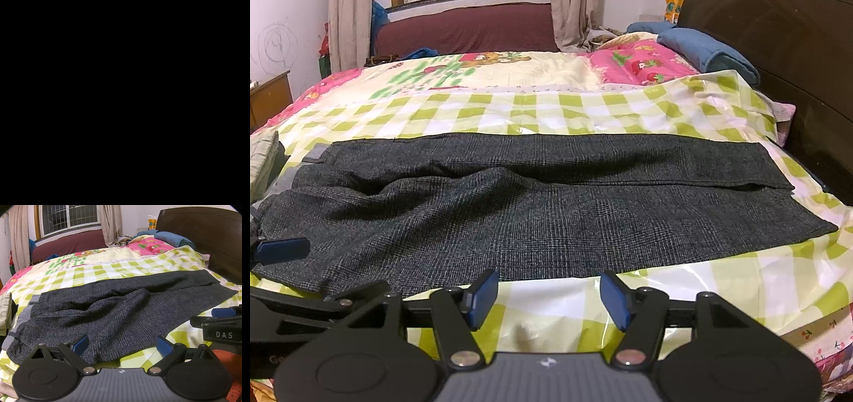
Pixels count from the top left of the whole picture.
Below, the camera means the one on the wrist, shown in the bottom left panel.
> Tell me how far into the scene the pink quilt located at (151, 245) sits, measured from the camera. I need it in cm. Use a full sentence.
The pink quilt located at (151, 245) sits 79.7 cm from the camera.
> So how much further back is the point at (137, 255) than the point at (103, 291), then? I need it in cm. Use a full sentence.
The difference in camera distance, the point at (137, 255) minus the point at (103, 291), is 46.9 cm.
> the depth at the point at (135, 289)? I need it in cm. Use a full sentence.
The z-distance from the camera to the point at (135, 289) is 32.1 cm.
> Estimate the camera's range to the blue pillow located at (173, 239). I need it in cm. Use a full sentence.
The depth at the blue pillow located at (173, 239) is 66.2 cm.
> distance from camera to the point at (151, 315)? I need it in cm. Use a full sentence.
The distance from the camera to the point at (151, 315) is 26.6 cm.
